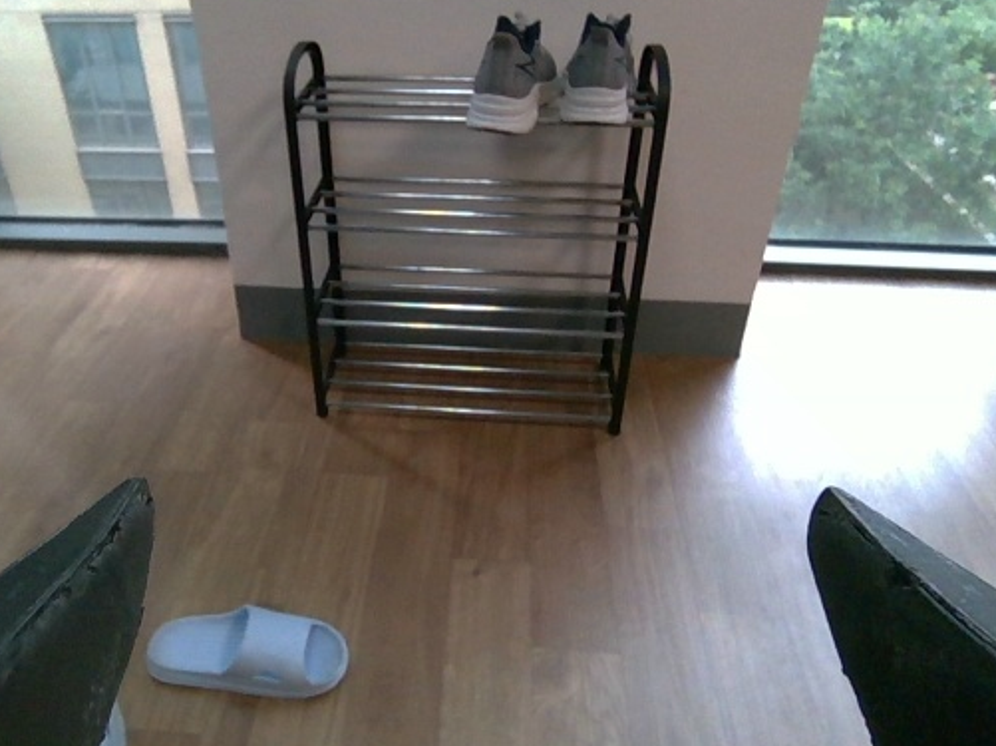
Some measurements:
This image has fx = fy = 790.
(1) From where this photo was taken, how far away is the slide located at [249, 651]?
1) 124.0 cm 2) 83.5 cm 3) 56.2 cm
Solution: 2) 83.5 cm
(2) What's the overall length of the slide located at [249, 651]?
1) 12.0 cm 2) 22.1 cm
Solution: 2) 22.1 cm
